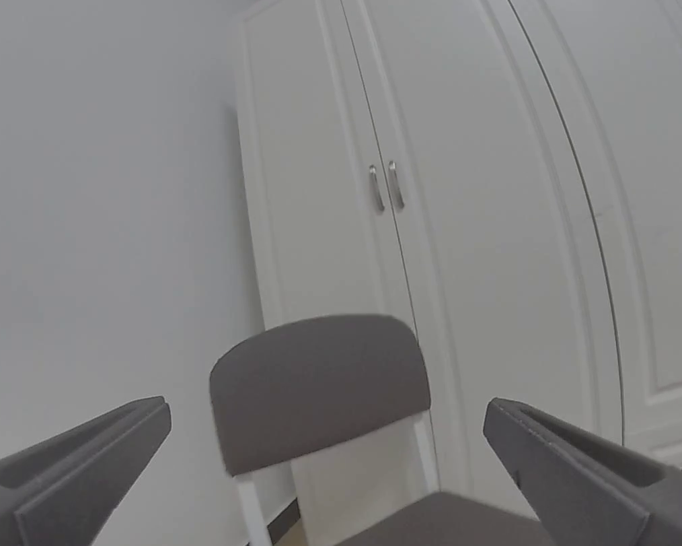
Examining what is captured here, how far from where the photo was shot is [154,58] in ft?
3.00

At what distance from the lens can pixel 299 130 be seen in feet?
2.81

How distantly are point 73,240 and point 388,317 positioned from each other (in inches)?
27.49

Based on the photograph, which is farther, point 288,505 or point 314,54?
point 288,505

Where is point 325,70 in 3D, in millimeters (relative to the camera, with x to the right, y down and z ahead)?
(-38, -528, 820)

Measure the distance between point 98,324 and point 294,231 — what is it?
20.44 inches

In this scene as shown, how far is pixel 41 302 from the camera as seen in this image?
570 millimetres

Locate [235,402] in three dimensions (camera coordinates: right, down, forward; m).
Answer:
(-0.145, 0.184, 0.468)

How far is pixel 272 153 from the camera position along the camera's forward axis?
2.936ft

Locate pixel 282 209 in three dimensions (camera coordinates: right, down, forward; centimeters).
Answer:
(-15.0, -16.3, 88.5)

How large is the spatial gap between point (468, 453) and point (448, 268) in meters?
0.41

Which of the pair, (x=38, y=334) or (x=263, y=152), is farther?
(x=263, y=152)

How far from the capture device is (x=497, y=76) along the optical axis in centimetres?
64.8

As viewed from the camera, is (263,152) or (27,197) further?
(263,152)

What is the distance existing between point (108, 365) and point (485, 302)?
829 millimetres

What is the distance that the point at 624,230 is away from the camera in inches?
22.30

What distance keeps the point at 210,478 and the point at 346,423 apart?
1.974 feet

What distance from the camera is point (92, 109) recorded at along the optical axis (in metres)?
0.71

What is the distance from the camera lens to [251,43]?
3.031 ft

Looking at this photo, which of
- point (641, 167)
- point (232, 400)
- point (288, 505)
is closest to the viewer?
point (232, 400)

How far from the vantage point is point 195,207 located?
1.01m

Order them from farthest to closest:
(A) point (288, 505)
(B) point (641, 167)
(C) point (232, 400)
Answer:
(A) point (288, 505)
(B) point (641, 167)
(C) point (232, 400)

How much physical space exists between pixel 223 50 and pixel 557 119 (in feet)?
4.25
